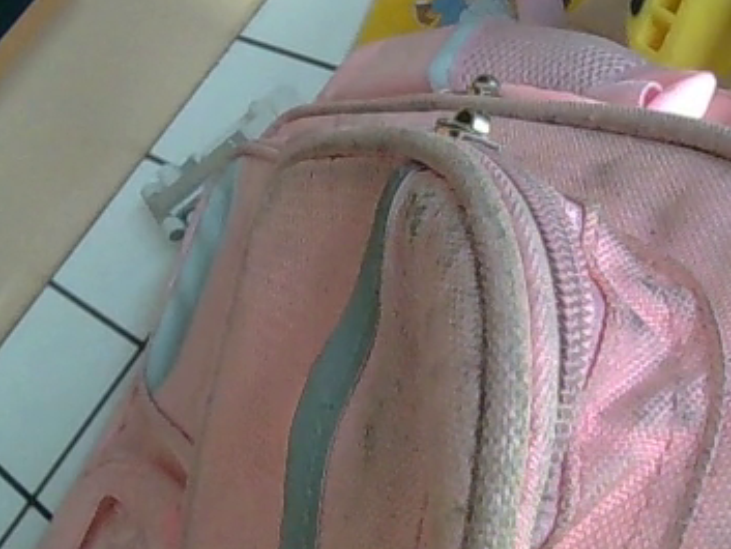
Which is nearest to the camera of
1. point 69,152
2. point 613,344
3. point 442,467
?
point 442,467

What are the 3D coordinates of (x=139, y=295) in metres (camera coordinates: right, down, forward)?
(-0.129, 0.013, 0.483)

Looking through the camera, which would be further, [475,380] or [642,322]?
[642,322]

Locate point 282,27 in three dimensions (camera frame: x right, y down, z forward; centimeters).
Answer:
(-5.2, -15.8, 54.6)

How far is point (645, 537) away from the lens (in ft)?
0.31

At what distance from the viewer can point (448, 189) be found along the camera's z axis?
0.348ft

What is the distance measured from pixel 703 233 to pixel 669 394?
0.03 metres

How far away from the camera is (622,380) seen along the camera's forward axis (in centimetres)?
10.2

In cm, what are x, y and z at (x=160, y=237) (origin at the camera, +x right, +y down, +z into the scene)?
(-12.0, -2.1, 49.9)

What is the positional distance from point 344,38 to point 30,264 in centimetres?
23.4

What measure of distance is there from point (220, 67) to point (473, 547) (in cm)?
51.3

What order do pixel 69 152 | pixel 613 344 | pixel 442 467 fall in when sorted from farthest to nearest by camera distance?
1. pixel 69 152
2. pixel 613 344
3. pixel 442 467

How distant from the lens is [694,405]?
3.97 inches

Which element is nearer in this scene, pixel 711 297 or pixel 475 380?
pixel 475 380

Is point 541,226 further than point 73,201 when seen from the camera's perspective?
No

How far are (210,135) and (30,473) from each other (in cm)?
22.3

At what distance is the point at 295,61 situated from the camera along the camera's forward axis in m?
0.53

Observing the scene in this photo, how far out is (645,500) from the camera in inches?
3.75

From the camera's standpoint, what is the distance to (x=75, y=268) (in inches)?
20.35

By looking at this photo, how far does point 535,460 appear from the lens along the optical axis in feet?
0.27

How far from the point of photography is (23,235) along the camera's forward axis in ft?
1.65

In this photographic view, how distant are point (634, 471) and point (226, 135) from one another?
0.43m
